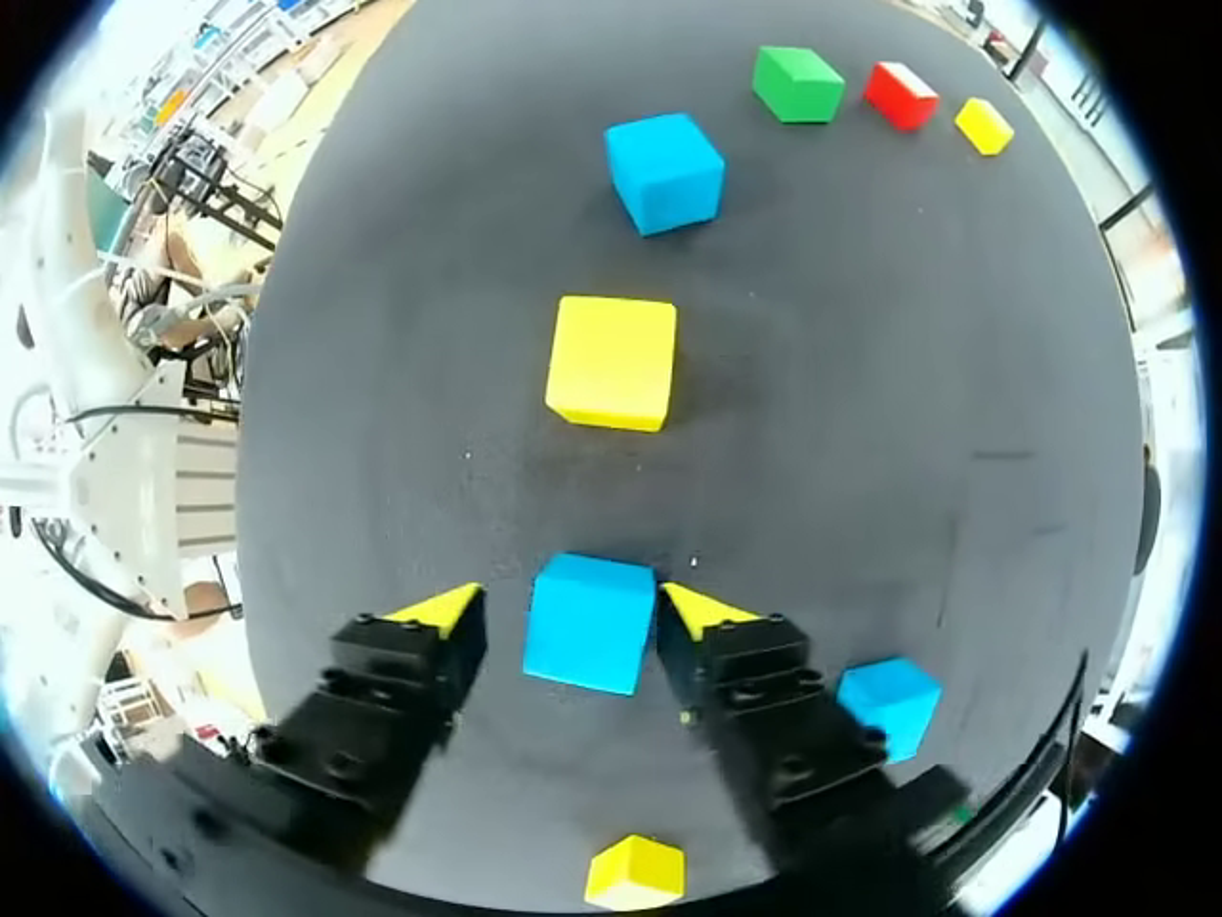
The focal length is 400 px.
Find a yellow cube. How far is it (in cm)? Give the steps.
Position in the image: (613, 348)
Edges: (553, 355), (671, 368)
Apparent size = √((671 - 553)² + (368 - 355)²) = 119 px
Physical size ≈ 2.9 cm
Distance from the camera = focal length · physical size / apparent size = 400 · 2.9 / 119 = 9.7 cm
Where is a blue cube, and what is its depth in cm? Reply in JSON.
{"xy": [592, 606], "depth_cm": 9.4}
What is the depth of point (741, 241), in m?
0.12
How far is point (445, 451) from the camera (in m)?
0.14
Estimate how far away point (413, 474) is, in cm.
13.7
